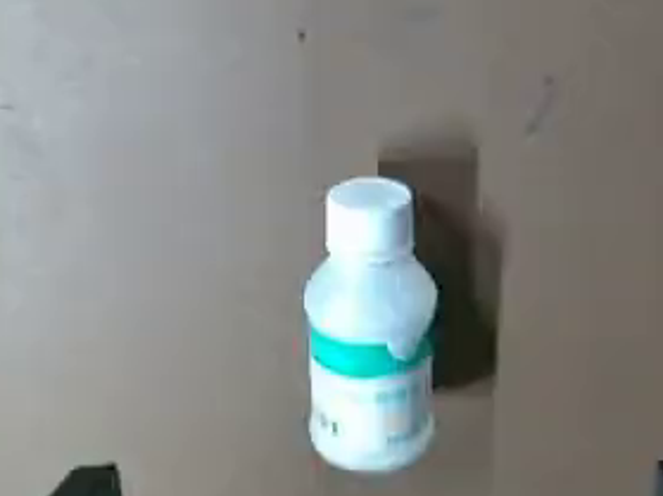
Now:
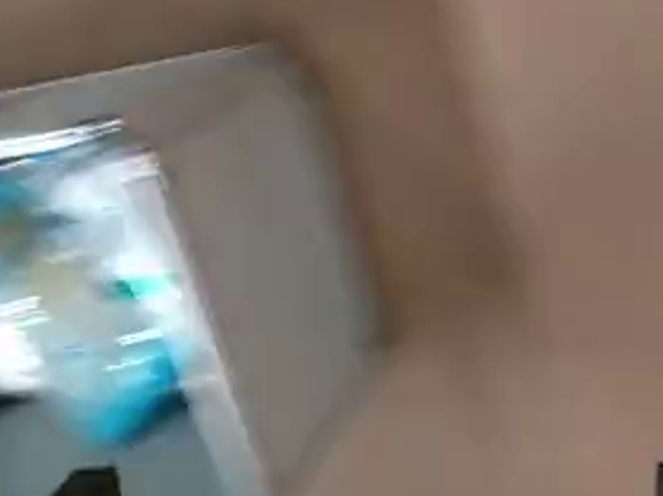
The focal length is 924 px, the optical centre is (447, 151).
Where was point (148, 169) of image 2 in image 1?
out of view
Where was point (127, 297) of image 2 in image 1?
out of view
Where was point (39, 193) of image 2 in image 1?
out of view
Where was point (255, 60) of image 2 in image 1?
out of view
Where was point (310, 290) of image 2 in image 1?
out of view
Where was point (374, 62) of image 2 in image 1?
out of view
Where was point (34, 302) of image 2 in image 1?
out of view
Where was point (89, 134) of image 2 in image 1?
out of view
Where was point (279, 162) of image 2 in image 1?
out of view
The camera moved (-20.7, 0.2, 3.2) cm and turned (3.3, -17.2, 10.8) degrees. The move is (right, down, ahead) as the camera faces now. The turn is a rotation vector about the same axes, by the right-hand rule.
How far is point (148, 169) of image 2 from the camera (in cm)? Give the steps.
Match in image 1: out of view, so can't triangulate
Estimated depth: about 27.0 cm
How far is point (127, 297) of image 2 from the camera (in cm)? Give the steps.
Match in image 1: out of view, so can't triangulate
Estimated depth: about 38.5 cm
